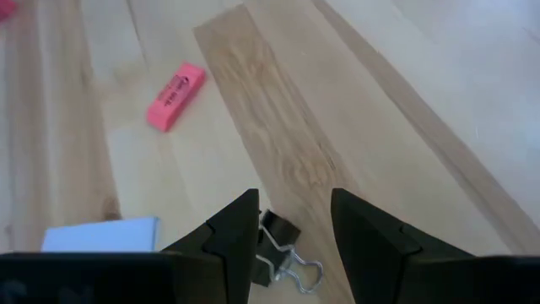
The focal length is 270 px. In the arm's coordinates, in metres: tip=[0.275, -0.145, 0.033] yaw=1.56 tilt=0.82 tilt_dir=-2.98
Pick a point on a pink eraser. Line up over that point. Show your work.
Pink eraser: pixel (177, 93)
Spot straight below the gripper: (304, 223)
Gap right in the image ≈ -0.080 m
Gap up in the image ≈ 0.088 m
Image right, in the arm's axes = (cos(yaw), sin(yaw)) = (cos(1.56), sin(1.56)) = (0.011, 1.000)
Image up, in the arm's axes = (-sin(yaw), cos(yaw)) = (-1.000, 0.011)
Move = gap right · image right + gap up · image up = -0.080 · (0.011, 1.000) + 0.088 · (-1.000, 0.011) = (-0.089, -0.079) m
New position = tip + move = (0.275, -0.145) + (-0.089, -0.079) = (0.186, -0.224) m
Distance to move = √((-0.089)² + (-0.079)²) = 0.119 m
Lined up to begin with (within 0.02 m)? 0.119 ≥ 0.02, so no
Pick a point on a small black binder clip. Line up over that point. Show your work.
Small black binder clip: pixel (276, 254)
Spot straight below the gripper: (304, 223)
Gap right in the image ≈ -0.013 m
Gap up in the image ≈ -0.016 m
Image right, in the arm's axes = (cos(yaw), sin(yaw)) = (cos(1.56), sin(1.56)) = (0.011, 1.000)
Image up, in the arm's axes = (-sin(yaw), cos(yaw)) = (-1.000, 0.011)
Move = gap right · image right + gap up · image up = -0.013 · (0.011, 1.000) + (-0.016) · (-1.000, 0.011) = (0.016, -0.013) m
New position = tip + move = (0.275, -0.145) + (0.016, -0.013) = (0.291, -0.158) m
Distance to move = √(0.016² + (-0.013)²) = 0.021 m
Lined up to begin with (within 0.02 m)? 0.021 ≥ 0.02, so no
